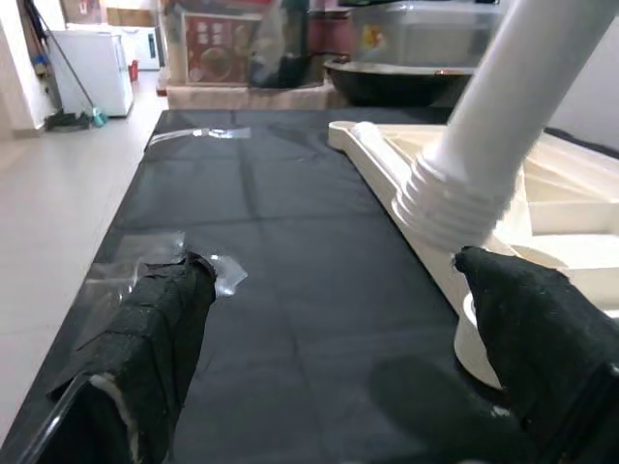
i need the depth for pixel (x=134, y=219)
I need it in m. 0.41m.
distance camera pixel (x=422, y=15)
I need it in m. 0.88m.
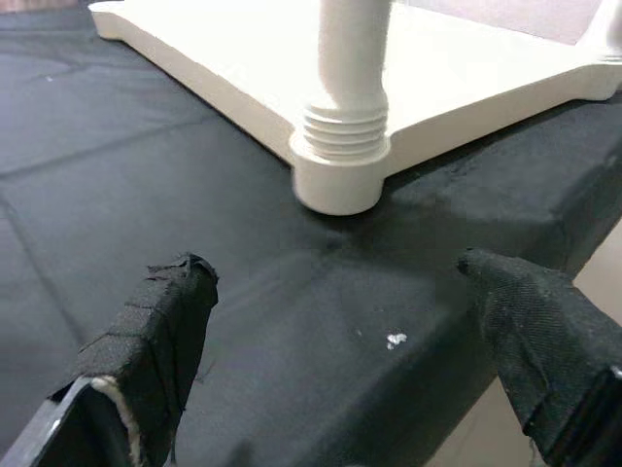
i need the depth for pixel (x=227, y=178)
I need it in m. 0.27m.
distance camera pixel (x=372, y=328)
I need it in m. 0.17m.
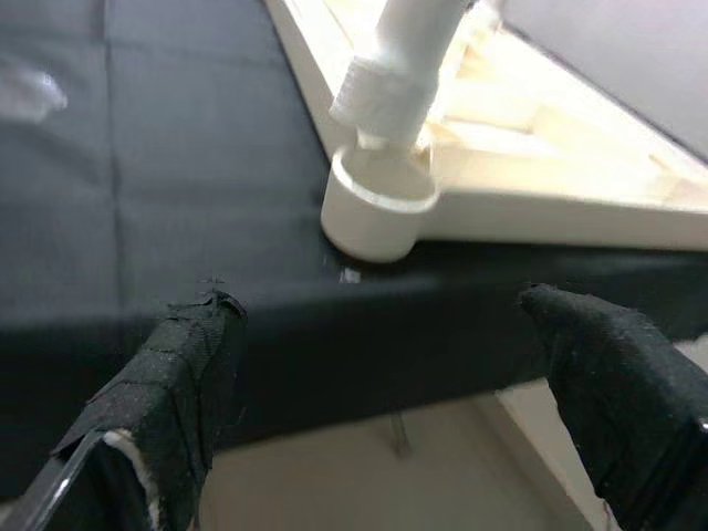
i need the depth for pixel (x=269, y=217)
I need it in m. 0.23m.
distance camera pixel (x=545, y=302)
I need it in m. 0.10m.
